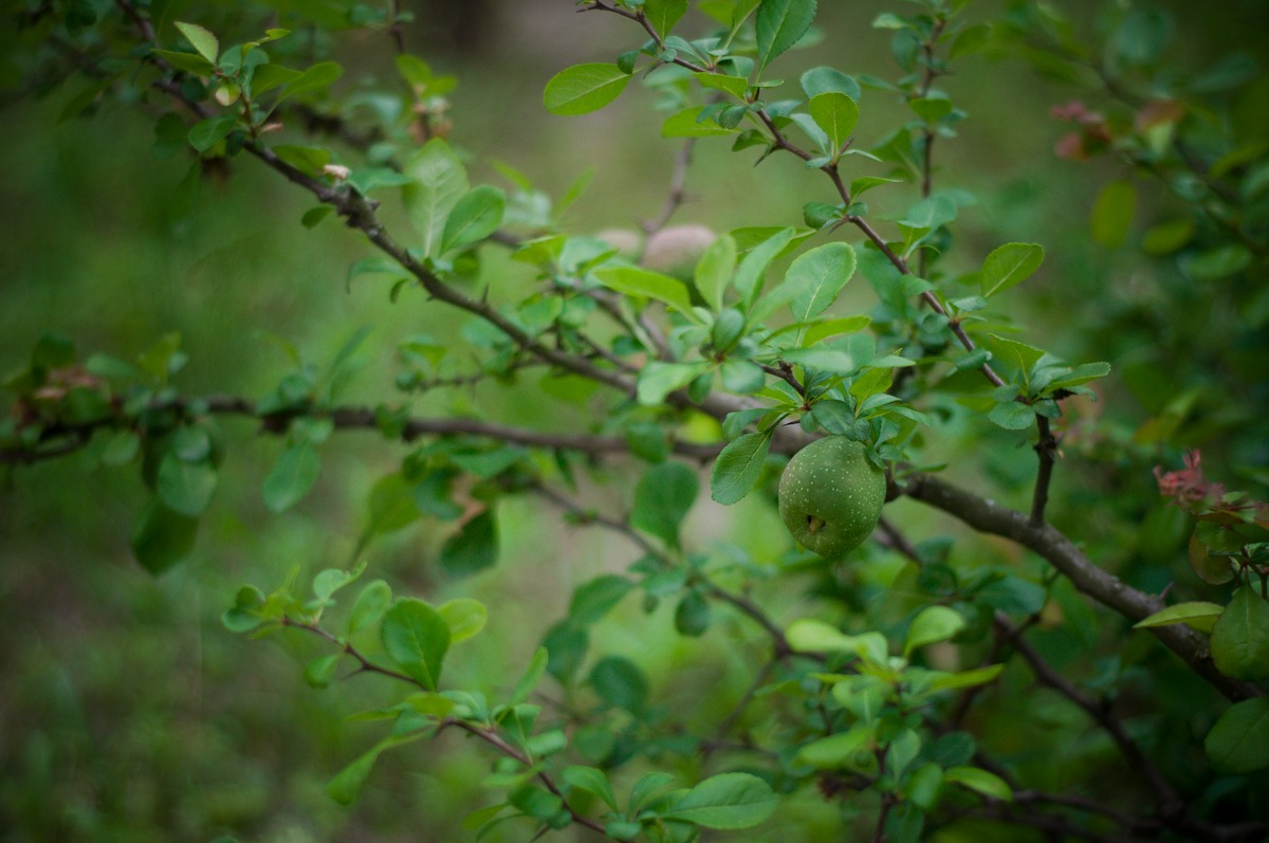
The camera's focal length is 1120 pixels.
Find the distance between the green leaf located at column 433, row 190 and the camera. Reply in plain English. It's 44.0 cm away.
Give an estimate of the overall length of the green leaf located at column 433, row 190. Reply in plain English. Maybe 4.6 cm.
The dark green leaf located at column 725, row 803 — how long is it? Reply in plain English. It's 3.8 cm long.
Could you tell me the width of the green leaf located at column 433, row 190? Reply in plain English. Roughly 2.4 cm.
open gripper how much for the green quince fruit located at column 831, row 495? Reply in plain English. About 3.8 cm, judging by the image.
